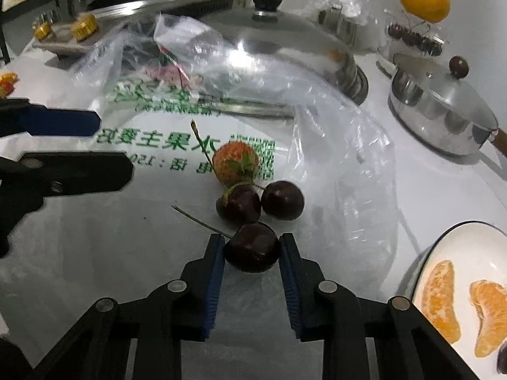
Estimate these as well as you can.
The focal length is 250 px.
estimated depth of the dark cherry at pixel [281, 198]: 14 cm
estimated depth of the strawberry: 16 cm
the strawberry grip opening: 3 cm
